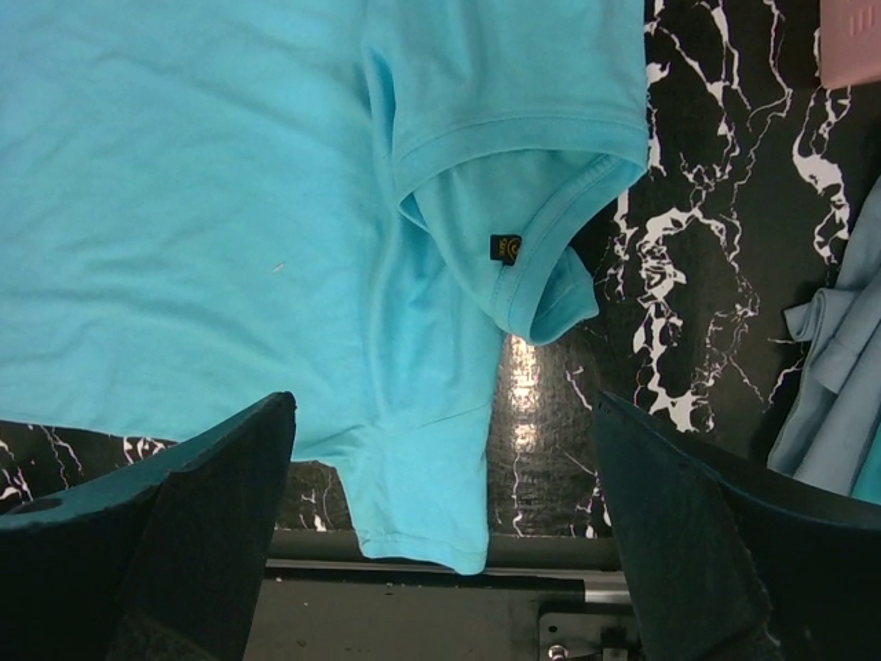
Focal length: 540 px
<question>sideways offset the cloth at (828,434) vs gripper
Measure in cm.</question>
<answer>21.3 right</answer>
<question>Relative to my fingertips, how far to the side is the t-shirt at (317,200) in cm?</question>
<answer>7.3 left</answer>
<question>How far away along the pointing direction is the cloth at (828,434) from the gripper fingertips in cm? Digits only.</question>
<answer>6.7</answer>
<question>How far should I advance the hand so its fingertips are level with the t-shirt at (317,200) in cm? Digits only.</question>
<answer>18.3</answer>
